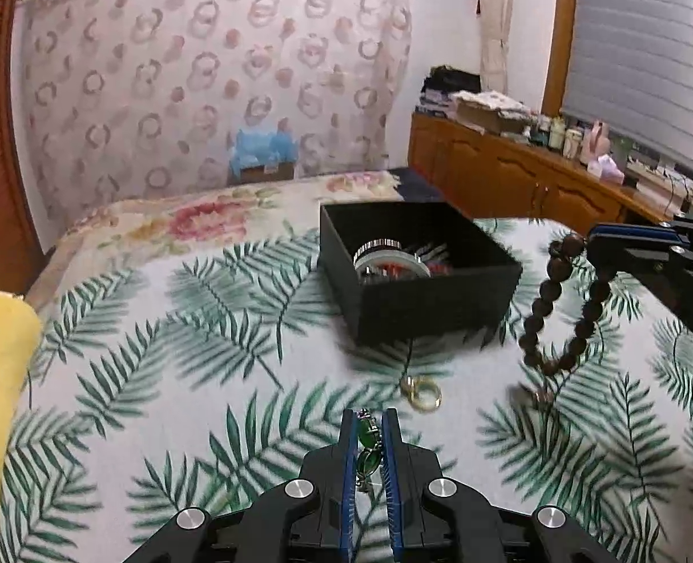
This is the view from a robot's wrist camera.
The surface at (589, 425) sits 185 millimetres from the camera.
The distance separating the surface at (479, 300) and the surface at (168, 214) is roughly 1173 millimetres.
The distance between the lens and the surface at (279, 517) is 64 millimetres.
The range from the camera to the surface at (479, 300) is 246 millimetres.
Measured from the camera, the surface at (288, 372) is 222 millimetres away.
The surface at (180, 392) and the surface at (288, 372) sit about 75 millimetres from each other.
